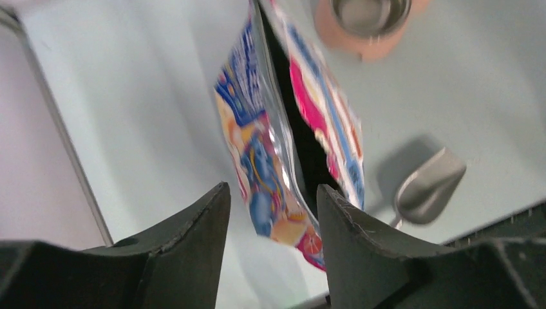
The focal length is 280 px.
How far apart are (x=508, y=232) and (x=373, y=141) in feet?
0.93

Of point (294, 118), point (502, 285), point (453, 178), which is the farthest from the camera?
point (453, 178)

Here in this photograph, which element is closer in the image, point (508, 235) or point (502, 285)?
point (502, 285)

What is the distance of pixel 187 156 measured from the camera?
0.51 meters

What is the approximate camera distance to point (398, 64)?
49.3 cm

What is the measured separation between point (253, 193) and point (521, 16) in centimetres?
56.4

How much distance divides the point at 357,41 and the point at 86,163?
0.53m

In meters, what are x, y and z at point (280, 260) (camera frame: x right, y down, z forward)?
(0.010, 0.189, 0.497)

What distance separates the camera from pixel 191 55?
50.8cm

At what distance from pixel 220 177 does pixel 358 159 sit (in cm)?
29.6

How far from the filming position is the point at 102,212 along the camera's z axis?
511mm

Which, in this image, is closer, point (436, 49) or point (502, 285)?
point (502, 285)

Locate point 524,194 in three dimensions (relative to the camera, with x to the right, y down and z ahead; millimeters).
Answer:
(439, 69, 482)

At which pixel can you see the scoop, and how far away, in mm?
(427, 187), 481 mm

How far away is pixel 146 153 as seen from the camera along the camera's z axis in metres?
0.51

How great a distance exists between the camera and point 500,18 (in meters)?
0.49

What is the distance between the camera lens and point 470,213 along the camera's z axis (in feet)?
1.59

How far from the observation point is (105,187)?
511mm
